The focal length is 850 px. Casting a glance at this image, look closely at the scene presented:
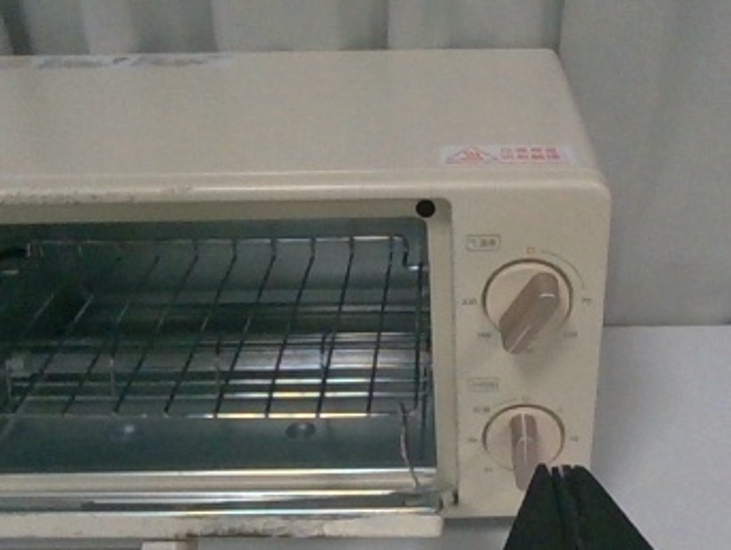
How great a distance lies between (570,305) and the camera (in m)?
0.343

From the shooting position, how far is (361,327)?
0.535 m

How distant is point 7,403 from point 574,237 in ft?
1.136

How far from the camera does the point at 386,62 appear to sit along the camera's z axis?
48.0cm

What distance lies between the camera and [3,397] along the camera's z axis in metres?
0.503

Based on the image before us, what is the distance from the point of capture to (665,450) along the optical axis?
0.482 m

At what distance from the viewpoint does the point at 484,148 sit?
0.357 metres

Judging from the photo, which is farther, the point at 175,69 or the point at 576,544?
the point at 175,69

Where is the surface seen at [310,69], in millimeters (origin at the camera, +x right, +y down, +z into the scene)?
(-29, -112, 472)

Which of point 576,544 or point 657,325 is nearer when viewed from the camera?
point 576,544

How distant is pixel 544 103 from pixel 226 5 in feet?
0.662

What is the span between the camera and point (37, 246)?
1.782 feet

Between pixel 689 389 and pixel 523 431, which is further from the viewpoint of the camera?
pixel 689 389

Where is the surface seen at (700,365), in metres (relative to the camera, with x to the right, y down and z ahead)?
(0.225, 0.061, 0.550)

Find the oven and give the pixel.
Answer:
[205,154]

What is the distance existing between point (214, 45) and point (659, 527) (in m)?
0.375

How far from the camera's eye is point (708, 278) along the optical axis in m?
0.568

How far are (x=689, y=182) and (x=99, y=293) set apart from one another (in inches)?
15.23
